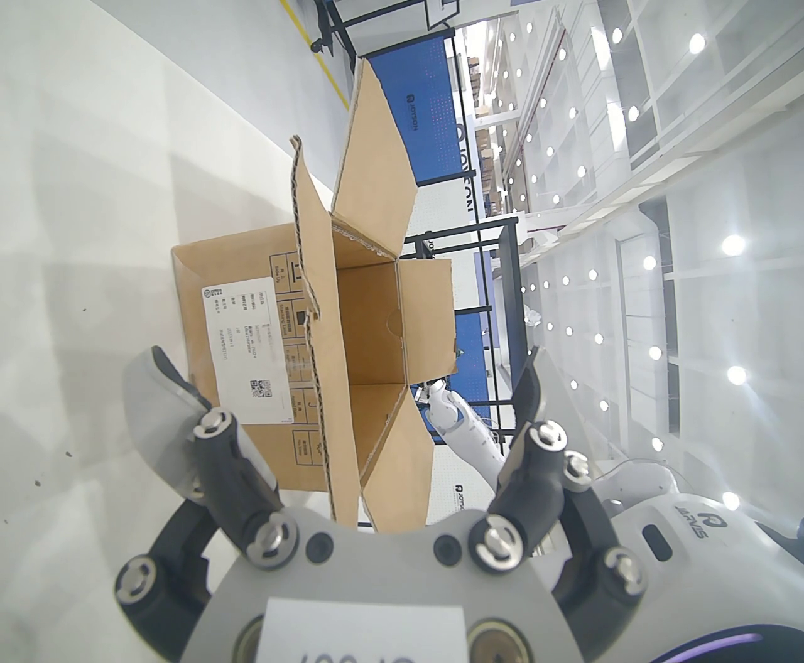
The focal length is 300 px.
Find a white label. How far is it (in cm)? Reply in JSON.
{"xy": [241, 311], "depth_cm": 26.3}
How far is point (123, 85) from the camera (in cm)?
23.3
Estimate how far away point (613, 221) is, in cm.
437.0
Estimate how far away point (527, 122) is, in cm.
467.8
